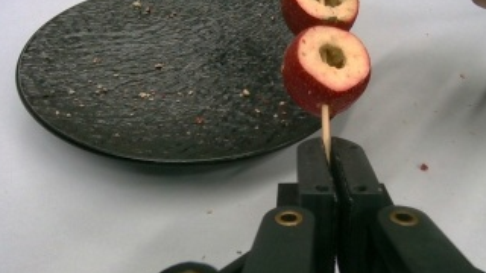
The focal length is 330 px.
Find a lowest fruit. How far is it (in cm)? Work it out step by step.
Pixel: (325, 69)
Edges: (283, 71), (369, 71)
Span in pixels = 369 − 283 = 86 px
Physical span ≈ 2.6 cm
Distance from the camera = focal length × physical span ÷ span in pixels = 330 × 2.6 ÷ 86 = 10.0 cm
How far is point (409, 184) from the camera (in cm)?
19.4
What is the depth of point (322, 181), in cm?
8.4
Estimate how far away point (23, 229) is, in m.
0.149
